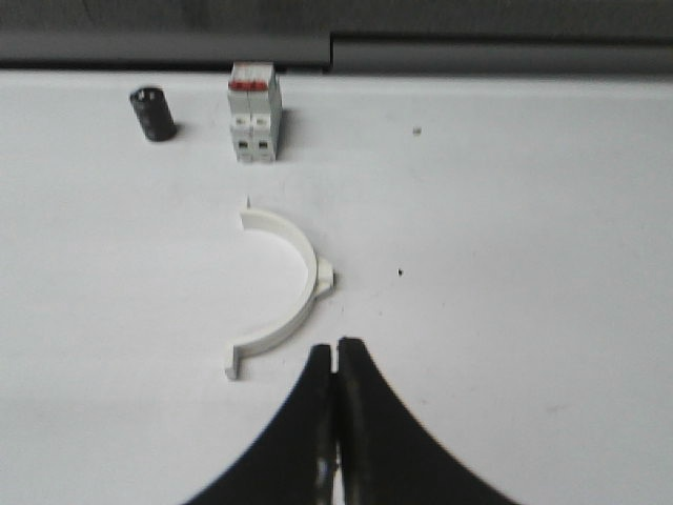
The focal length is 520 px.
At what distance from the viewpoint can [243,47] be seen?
521mm

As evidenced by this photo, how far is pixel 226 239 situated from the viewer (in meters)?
0.42

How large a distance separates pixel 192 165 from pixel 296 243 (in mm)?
137

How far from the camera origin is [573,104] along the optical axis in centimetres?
51.6

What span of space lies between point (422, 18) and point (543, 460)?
0.38 m

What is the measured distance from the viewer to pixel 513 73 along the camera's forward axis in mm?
540

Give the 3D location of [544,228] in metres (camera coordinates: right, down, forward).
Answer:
(0.171, -0.009, 0.421)

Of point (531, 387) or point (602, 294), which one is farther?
point (602, 294)

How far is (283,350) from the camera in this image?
359 mm

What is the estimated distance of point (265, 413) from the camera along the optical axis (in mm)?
332

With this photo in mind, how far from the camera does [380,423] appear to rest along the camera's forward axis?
0.261 feet

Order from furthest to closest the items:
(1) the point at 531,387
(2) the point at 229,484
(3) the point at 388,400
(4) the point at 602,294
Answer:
1. (4) the point at 602,294
2. (1) the point at 531,387
3. (3) the point at 388,400
4. (2) the point at 229,484

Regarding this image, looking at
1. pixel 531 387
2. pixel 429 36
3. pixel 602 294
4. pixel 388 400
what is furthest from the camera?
pixel 429 36

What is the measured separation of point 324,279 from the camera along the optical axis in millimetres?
375

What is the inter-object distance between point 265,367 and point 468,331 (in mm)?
143

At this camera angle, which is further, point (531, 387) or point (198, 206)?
point (198, 206)

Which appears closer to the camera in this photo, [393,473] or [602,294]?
[393,473]

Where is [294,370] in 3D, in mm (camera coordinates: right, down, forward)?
(-26, 88, 350)

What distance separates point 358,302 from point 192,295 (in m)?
0.12

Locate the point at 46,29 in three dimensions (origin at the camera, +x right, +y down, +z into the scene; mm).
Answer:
(-288, -211, 525)

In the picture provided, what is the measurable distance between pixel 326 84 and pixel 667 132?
330mm

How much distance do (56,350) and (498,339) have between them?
1.006 feet

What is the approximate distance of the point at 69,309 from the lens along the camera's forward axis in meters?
0.38
